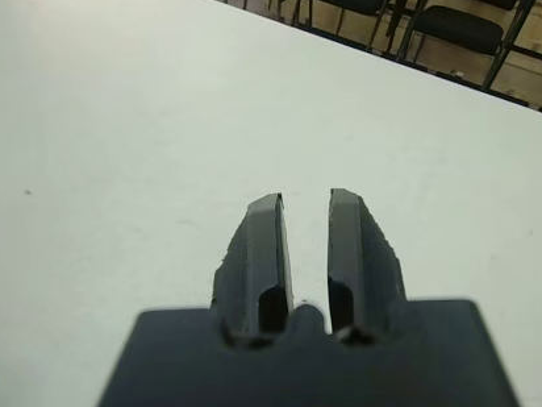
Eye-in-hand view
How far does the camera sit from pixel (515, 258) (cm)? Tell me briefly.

The depth at pixel (515, 258) is 25.9 centimetres.

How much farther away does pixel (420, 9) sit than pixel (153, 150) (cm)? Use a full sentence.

The difference in camera distance, pixel (420, 9) minus pixel (153, 150), is 183.2 centimetres.

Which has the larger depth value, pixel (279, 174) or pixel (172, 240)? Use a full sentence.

Measured from the camera, the farther of pixel (279, 174) and pixel (172, 240) is pixel (279, 174).

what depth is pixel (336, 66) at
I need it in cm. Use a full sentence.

Seen from the camera, pixel (336, 66) lies at a depth of 47.1 centimetres.

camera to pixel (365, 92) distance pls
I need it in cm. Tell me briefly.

The range from the camera to pixel (365, 92) is 42.7 centimetres.

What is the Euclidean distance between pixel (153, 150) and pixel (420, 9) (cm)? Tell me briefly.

Pixel (153, 150) and pixel (420, 9) sit about 229.9 centimetres from each other.

